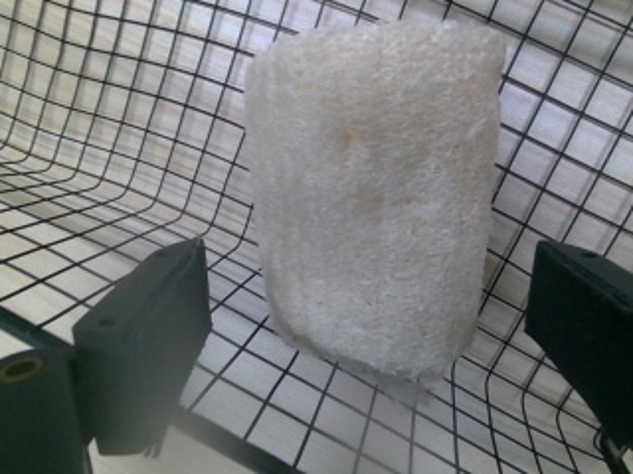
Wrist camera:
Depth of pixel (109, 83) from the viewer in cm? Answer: 17.4 cm
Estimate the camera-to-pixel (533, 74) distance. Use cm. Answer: 13.2 cm
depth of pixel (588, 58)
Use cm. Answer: 12.7 cm
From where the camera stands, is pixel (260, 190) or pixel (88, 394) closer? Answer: Pixel (88, 394)
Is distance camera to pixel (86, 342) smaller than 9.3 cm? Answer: Yes
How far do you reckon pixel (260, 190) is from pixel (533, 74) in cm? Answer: 9.8 cm
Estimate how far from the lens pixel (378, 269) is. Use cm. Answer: 9.5 cm
